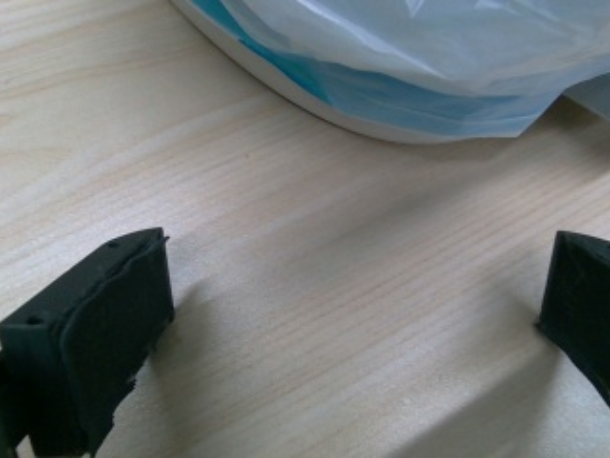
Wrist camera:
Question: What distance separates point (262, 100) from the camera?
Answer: 130 mm.

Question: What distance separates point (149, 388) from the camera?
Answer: 94 mm.

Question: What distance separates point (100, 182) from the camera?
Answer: 118 mm.

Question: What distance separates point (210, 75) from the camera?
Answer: 135 mm.

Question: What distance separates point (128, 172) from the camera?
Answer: 119 mm.

